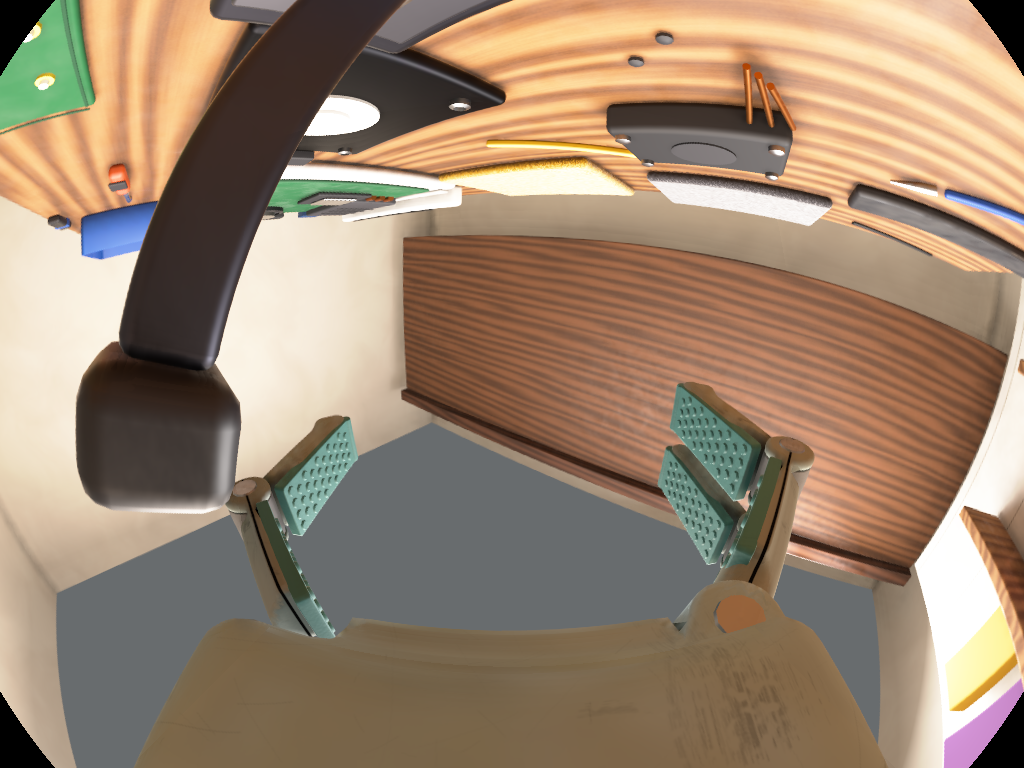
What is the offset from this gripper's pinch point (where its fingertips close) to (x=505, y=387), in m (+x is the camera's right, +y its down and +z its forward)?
(-0.033, -0.002, 1.711)

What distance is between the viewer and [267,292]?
1.560 m

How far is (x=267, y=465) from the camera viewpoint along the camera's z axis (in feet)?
5.813

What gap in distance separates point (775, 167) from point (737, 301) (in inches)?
38.84

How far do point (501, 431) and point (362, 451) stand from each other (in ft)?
3.699

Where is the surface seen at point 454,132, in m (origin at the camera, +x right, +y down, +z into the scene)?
(-0.076, -0.334, 0.393)

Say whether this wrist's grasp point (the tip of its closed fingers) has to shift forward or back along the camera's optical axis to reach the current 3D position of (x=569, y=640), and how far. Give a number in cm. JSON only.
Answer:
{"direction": "back", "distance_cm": 9.3}

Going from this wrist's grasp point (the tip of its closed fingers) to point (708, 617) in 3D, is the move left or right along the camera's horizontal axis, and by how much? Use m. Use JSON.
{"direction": "right", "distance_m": 0.026}

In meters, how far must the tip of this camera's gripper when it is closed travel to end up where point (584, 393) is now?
1.478

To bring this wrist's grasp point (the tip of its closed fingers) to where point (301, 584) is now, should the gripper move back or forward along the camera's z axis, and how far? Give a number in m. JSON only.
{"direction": "back", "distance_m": 0.076}

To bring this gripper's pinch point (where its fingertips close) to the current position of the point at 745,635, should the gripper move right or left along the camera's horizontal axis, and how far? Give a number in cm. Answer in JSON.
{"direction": "right", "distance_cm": 2.8}

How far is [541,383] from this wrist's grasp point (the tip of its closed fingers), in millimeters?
1576

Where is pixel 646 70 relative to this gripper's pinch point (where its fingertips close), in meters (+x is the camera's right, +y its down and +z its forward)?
(0.105, -0.264, 0.062)

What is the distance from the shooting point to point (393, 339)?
93.11 inches

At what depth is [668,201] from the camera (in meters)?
1.406

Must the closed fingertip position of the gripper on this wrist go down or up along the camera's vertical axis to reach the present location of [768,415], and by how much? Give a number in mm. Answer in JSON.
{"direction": "down", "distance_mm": 97}

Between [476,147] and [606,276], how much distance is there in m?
0.994

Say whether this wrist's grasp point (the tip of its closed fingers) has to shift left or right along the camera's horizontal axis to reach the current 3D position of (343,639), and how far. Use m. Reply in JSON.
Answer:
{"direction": "left", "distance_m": 0.020}

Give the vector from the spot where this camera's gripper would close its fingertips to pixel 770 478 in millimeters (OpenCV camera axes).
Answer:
(57, 0, -66)

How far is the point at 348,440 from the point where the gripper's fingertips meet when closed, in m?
0.061
